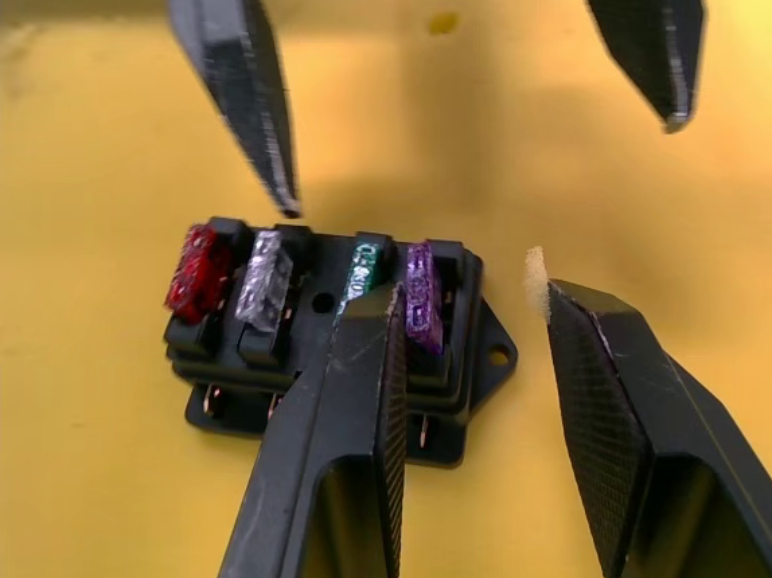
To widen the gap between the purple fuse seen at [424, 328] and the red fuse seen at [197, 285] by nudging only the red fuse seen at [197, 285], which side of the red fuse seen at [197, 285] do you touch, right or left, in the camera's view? Right.
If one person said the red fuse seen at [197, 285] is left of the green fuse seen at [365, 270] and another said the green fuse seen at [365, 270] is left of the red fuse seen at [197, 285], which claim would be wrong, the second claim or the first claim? The second claim.
